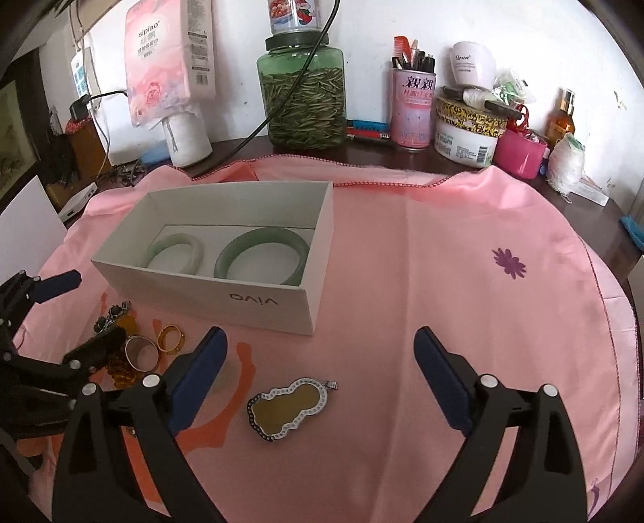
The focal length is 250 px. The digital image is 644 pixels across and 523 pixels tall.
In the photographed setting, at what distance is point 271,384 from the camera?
0.122 meters

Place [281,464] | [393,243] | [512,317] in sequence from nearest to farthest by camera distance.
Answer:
1. [281,464]
2. [512,317]
3. [393,243]

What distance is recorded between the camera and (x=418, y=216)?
7.95 inches

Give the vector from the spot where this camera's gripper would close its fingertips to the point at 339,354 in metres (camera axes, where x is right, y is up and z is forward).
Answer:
(0.010, -0.014, 0.002)

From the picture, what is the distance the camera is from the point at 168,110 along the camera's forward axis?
253mm

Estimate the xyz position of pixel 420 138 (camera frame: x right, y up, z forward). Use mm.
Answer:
(142, 177, 298)

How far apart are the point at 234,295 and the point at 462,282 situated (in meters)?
0.148

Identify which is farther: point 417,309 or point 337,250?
point 337,250

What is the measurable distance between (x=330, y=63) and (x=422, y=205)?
21.0cm

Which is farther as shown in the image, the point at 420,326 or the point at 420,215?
the point at 420,215

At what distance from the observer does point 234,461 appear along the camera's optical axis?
0.091m

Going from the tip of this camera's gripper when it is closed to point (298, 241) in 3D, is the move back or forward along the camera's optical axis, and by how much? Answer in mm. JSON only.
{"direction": "forward", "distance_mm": 51}

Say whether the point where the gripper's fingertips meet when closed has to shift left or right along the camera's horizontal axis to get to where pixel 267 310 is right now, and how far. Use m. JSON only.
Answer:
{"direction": "left", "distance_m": 0.029}

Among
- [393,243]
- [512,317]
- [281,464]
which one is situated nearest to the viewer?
[281,464]

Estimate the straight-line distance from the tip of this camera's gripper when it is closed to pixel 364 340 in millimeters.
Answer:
26

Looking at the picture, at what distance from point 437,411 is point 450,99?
352mm

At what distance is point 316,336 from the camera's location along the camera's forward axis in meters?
0.140

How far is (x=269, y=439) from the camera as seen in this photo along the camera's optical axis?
0.097 meters

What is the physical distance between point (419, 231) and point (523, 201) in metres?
0.146

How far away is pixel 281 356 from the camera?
0.133m

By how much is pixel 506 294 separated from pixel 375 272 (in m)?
0.102

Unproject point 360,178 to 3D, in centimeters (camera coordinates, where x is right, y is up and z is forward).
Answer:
(4.0, 8.3, 23.2)

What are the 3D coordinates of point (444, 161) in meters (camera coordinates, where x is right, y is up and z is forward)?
(0.172, 0.140, 0.289)

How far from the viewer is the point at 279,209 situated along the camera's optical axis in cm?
18.9

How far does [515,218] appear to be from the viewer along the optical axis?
0.636ft

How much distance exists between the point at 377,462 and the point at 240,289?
0.110 m
